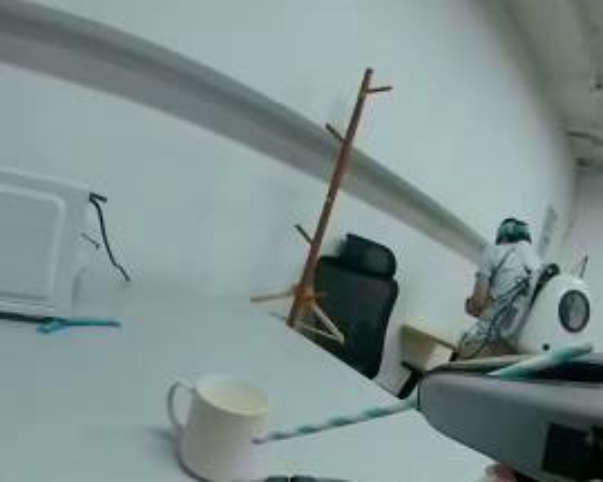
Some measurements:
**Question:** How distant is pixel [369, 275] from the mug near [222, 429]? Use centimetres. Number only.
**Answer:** 143.8

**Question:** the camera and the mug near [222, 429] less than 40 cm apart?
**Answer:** Yep

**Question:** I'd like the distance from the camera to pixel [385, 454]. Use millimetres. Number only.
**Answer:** 425

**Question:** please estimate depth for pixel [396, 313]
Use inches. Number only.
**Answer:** 78.3

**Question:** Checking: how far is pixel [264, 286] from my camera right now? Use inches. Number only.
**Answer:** 56.3

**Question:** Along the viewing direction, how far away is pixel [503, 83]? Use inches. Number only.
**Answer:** 83.7

